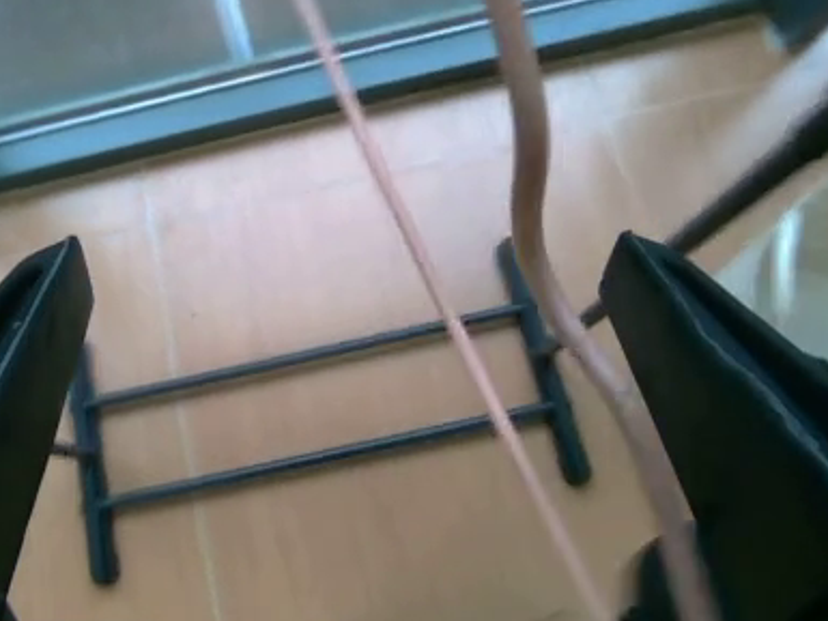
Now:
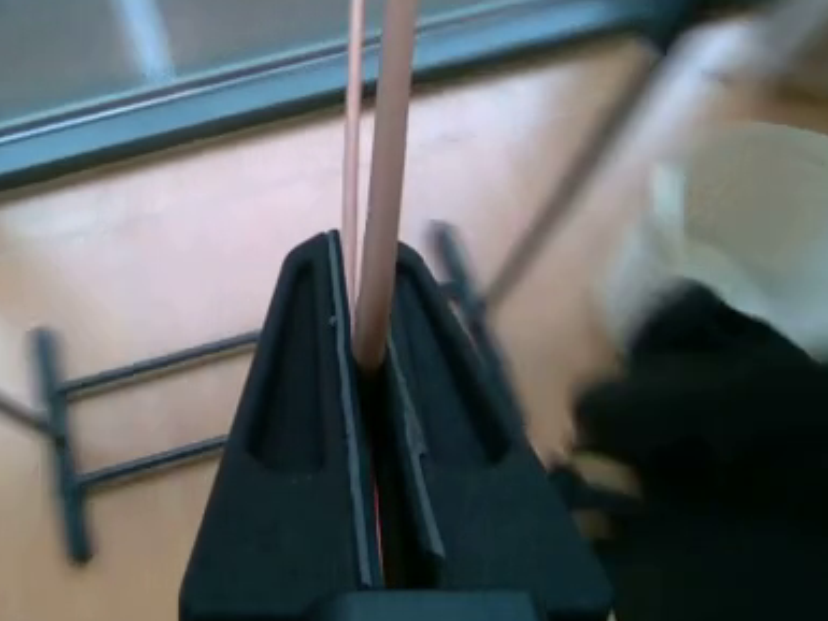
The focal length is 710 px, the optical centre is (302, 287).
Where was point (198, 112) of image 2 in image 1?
[248, 104]
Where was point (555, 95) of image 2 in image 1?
[652, 87]
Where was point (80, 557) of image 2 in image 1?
[105, 580]
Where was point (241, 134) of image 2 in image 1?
[296, 127]
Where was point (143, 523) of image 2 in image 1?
[172, 548]
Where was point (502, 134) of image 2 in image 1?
[593, 135]
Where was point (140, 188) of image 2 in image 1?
[183, 186]
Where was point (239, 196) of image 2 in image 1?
[290, 199]
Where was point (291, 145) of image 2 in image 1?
[350, 141]
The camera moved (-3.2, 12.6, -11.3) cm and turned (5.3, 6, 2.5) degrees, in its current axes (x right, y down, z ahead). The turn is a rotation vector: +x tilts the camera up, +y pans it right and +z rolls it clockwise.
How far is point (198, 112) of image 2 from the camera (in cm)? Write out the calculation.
Same point in image 1: (248, 104)
Lens distortion: small
Corrected for the turn = (248, 104) rotated by (-5.3, -6, -2.5) degrees = (168, 175)
Shift in y = 175 - 112 = 63 px
Pixels from centre = 175 - 287 = -112 px
Depth = (focal length * move down - pixels from centre * move ahead) / shift = (710 * 12.6 - (-112) * (-11.3)) / 63 = (8946 - 1265.6) / 63 = 7680.4 / 63 = 121.9 cm
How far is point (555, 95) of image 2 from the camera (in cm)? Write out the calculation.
Same point in image 1: (652, 87)
Lens distortion: small
Corrected for the turn = (652, 87) rotated by (-5.3, -6, -2.5) degrees = (551, 151)
Shift in y = 151 - 95 = 56 px
Pixels from centre = 151 - 287 = -136 px
Depth = (focal length * move down - pixels from centre * move ahead) / shift = (710 * 12.6 - (-136) * (-11.3)) / 56 = (8946 - 1536.8) / 56 = 7409.2 / 56 = 132.3 cm
